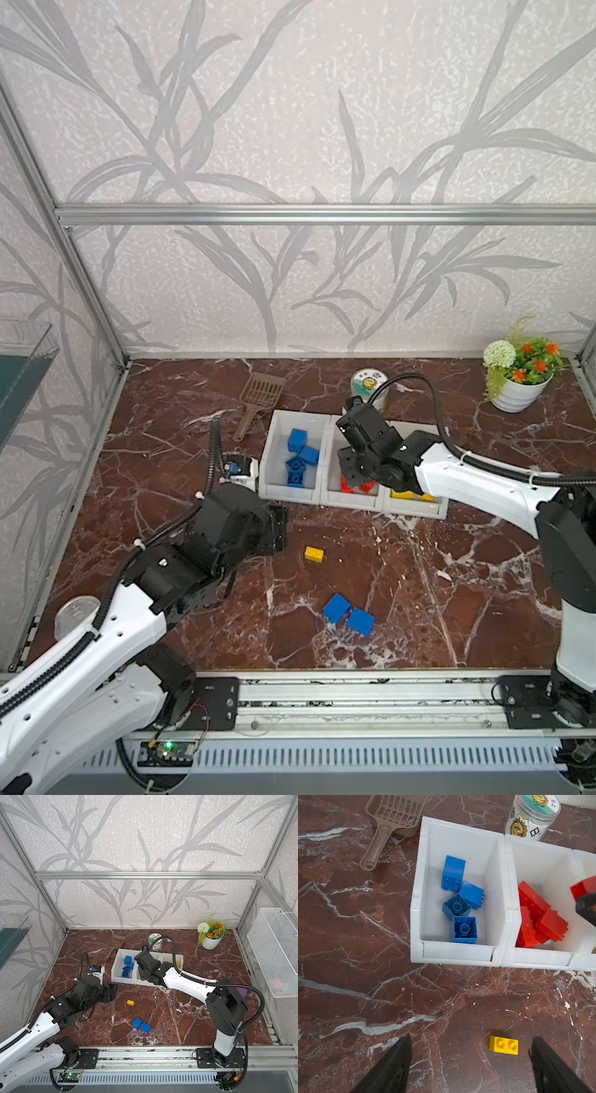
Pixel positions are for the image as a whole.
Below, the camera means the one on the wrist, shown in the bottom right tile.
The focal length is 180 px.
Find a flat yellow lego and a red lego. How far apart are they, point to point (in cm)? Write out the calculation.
Flat yellow lego: pixel (503, 1045), depth ≈ 22.2 cm
Red lego: pixel (590, 888), depth ≈ 17.9 cm
Gap across the image ≈ 18.6 cm
Depth gap = 22.2 - 17.9 = 4.3 cm
Distance = √(gap across the image² + depth gap²) = √(18.6² + 4.3²) = 19.1 cm
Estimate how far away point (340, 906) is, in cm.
25.7
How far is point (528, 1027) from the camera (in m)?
0.26
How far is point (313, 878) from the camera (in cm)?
26.3
